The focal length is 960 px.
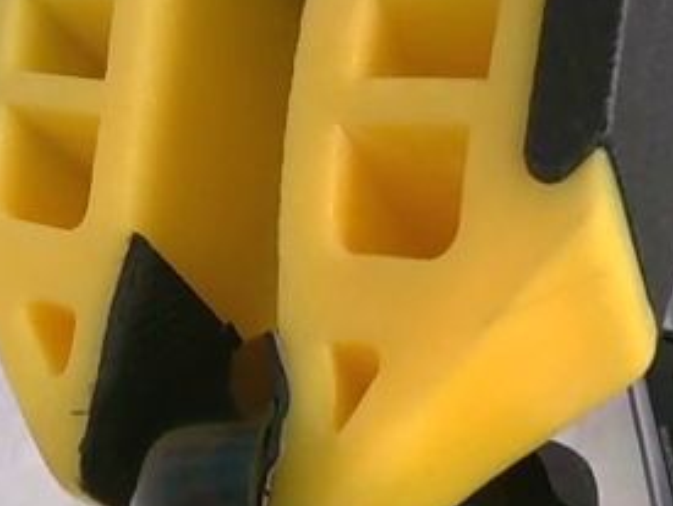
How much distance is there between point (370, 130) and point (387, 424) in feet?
0.071

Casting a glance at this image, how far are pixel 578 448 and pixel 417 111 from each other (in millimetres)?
453

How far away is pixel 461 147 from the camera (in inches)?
2.80

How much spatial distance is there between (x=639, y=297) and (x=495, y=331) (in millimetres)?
16

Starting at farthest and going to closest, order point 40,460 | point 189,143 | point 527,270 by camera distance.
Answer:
point 40,460 → point 189,143 → point 527,270

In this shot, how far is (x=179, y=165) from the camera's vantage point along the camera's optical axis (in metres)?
0.086

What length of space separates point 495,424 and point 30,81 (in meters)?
0.050

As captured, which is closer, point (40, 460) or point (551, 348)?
point (551, 348)

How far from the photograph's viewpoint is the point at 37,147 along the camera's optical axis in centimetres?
9.1

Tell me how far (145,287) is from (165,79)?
18mm

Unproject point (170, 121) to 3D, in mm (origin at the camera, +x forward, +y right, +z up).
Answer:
(85, -14, 11)

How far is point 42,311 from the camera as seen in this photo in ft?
0.279

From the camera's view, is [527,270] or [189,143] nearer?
[527,270]

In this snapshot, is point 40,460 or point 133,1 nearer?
point 133,1

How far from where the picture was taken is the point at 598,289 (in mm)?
69

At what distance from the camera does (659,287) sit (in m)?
0.081

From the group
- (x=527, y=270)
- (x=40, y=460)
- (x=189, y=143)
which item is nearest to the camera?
(x=527, y=270)

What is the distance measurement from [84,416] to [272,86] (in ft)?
0.124

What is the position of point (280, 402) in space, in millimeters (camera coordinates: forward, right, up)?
(72, -4, -11)

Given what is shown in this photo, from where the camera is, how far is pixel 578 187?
0.210 ft

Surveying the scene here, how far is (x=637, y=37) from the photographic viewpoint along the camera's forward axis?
2.63 inches

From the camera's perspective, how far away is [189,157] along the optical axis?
0.087m

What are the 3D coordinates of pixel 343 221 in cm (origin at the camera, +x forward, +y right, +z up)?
(7.4, 0.1, 0.2)
